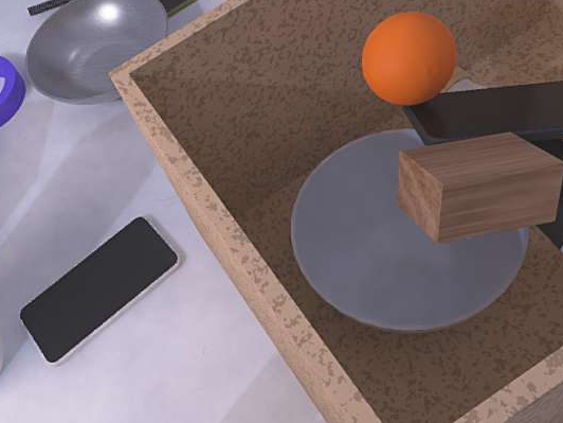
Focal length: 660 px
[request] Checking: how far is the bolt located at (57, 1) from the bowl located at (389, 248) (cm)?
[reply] roughly 52.7 centimetres
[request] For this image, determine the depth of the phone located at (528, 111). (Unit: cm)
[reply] roughly 44.3 centimetres
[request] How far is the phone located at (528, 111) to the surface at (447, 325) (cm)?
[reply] roughly 15.1 centimetres
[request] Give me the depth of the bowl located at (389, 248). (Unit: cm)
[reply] roughly 56.1 centimetres
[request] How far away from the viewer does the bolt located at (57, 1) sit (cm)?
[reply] roughly 79.8 centimetres
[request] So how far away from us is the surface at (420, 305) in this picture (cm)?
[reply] roughly 52.9 centimetres
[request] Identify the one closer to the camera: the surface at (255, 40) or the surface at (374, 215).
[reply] the surface at (255, 40)
